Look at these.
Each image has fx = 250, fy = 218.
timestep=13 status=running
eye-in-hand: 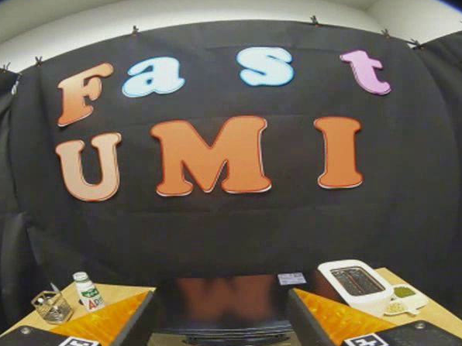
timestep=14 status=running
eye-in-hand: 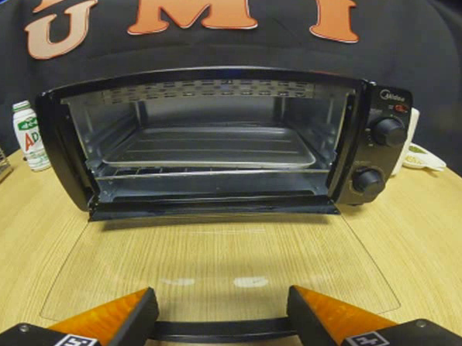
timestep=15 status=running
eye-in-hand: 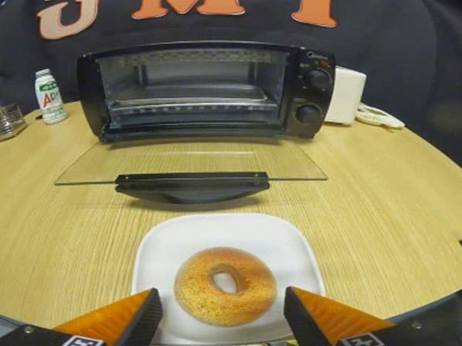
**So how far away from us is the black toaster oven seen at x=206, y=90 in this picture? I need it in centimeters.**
around 44.2 centimeters

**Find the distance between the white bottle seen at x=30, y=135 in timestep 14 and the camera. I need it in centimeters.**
around 40.2 centimeters

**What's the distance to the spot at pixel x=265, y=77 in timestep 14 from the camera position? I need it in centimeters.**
around 20.4 centimeters

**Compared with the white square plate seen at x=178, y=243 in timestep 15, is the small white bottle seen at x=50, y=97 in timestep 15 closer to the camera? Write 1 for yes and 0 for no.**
0

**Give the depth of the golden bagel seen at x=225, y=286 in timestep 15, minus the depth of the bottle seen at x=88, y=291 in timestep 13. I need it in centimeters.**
-31.3 centimeters

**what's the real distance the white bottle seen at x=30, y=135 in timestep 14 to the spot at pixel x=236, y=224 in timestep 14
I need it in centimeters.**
around 47.1 centimeters

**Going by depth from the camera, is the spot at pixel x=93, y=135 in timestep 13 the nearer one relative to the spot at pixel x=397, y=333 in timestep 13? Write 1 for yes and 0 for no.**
0

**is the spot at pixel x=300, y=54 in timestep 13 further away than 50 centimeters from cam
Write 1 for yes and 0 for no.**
1

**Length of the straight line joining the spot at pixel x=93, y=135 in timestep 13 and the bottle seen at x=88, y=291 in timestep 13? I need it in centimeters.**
around 63.6 centimeters

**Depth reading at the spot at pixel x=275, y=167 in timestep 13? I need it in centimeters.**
around 81.1 centimeters

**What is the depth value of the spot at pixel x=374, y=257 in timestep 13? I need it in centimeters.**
around 79.8 centimeters

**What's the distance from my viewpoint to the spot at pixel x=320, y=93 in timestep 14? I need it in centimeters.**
around 21.5 centimeters

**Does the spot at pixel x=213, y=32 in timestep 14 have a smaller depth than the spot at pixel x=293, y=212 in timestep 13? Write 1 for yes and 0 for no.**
1

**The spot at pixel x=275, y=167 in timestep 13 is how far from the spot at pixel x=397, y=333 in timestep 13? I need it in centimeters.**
around 75.9 centimeters

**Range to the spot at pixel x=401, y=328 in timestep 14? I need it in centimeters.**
around 6.5 centimeters

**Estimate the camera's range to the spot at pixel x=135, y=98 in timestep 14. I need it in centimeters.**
around 20.9 centimeters

